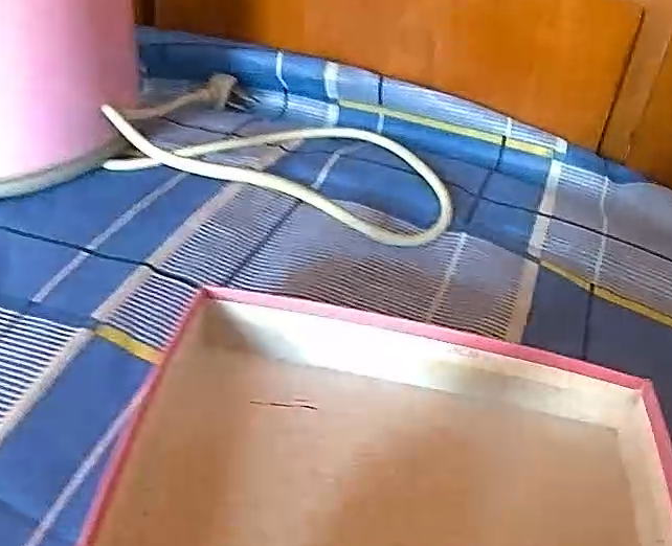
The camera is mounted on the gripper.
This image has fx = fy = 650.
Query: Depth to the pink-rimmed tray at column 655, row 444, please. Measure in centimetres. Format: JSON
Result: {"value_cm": 21.7}
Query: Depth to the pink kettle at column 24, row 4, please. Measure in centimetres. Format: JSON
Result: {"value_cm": 30.8}
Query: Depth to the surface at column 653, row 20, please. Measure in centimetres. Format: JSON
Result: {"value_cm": 39.2}
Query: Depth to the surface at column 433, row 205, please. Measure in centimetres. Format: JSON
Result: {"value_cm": 37.3}
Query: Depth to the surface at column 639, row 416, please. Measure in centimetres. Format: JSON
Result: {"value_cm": 23.4}
